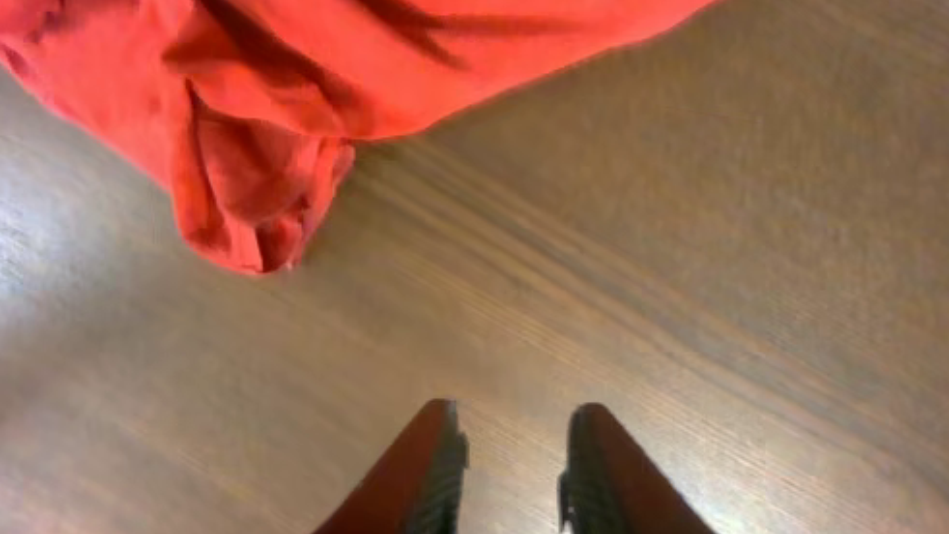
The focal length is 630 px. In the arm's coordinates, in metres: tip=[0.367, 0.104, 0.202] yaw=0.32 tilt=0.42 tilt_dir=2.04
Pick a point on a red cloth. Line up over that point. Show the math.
Red cloth: pixel (254, 10)
Going straight down, the gripper lands at: (542, 271)
Gap right in the picture ~ -0.134 m
Gap up in the picture ~ 0.121 m
Picture right, in the arm's axes = (cos(yaw), sin(yaw)) = (cos(0.32), sin(0.32)) = (0.949, 0.315)
Picture up, in the arm's axes = (-sin(yaw), cos(yaw)) = (-0.315, 0.949)
Move = gap right * picture right + gap up * picture up = -0.134 * (0.949, 0.315) + 0.121 * (-0.315, 0.949) = (-0.165, 0.073) m
New position = tip + move = (0.367, 0.104) + (-0.165, 0.073) = (0.202, 0.177) m
Distance to move = sqrt((-0.165)**2 + 0.073**2) = 0.180 m
Already lined up (within 0.02 m)? 0.180 >= 0.02, so no
